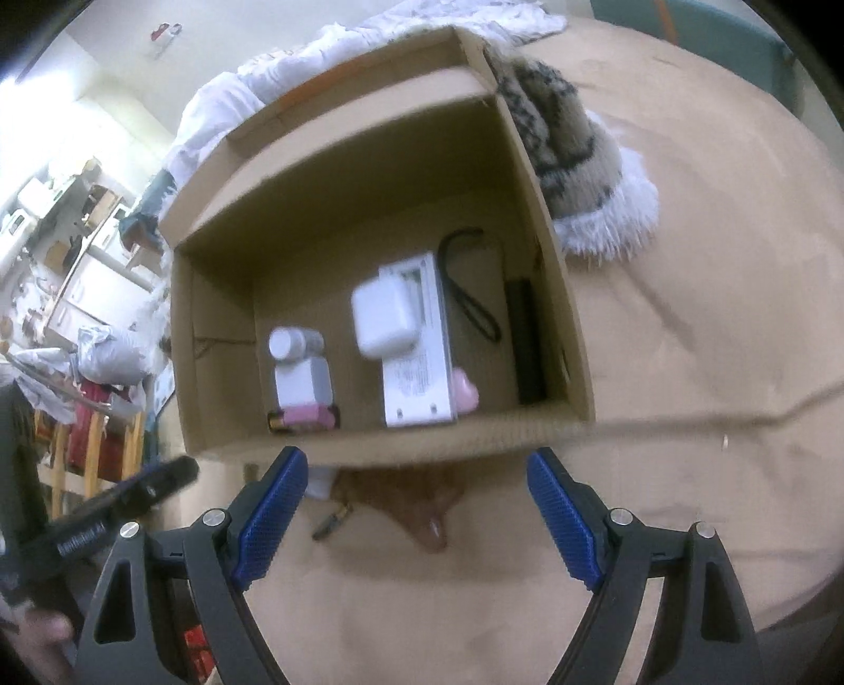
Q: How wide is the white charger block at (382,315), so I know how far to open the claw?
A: approximately 4.2 centimetres
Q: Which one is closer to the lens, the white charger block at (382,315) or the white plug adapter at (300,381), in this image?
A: the white charger block
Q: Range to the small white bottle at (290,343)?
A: approximately 23.2 centimetres
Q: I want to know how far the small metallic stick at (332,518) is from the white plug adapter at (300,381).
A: approximately 11.3 centimetres
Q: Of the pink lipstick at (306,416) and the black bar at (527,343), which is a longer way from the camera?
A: the pink lipstick
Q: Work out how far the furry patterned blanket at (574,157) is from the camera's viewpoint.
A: approximately 22.0 centimetres
